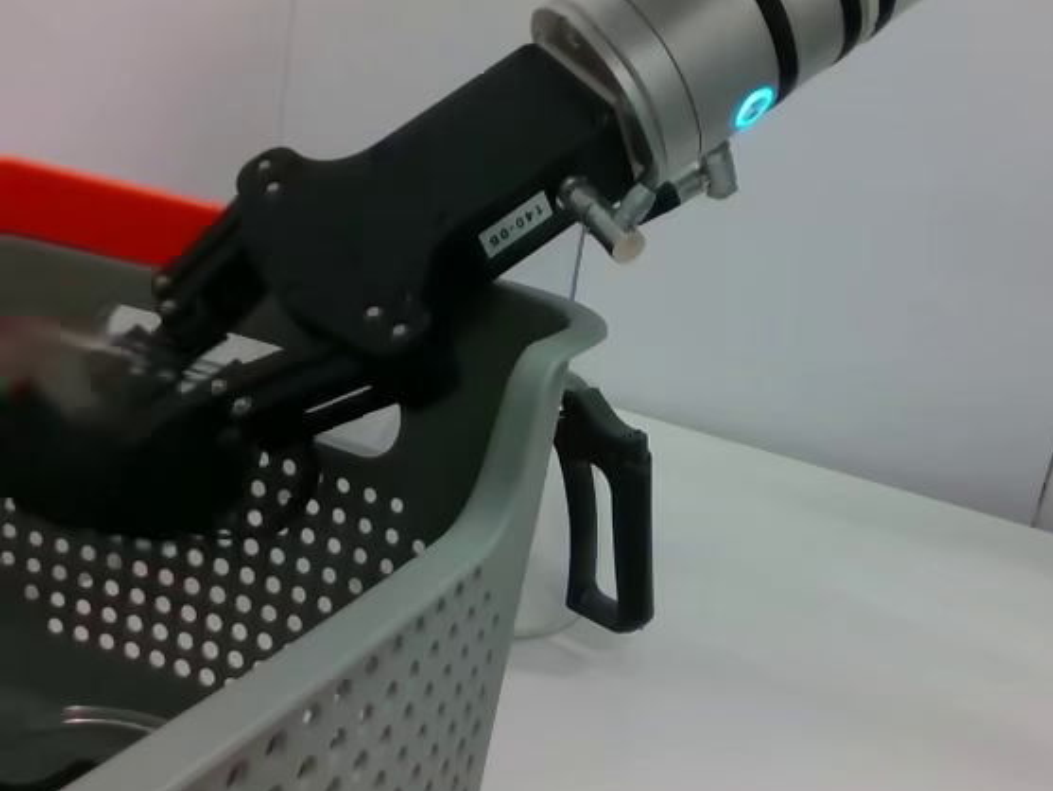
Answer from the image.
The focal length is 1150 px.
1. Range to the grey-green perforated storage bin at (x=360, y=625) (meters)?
around 0.195 meters
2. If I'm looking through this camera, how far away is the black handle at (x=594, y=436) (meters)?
around 0.494 meters
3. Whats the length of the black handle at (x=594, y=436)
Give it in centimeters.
around 10.4 centimeters
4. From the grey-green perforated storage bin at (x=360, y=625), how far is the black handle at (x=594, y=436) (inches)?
around 11.9 inches
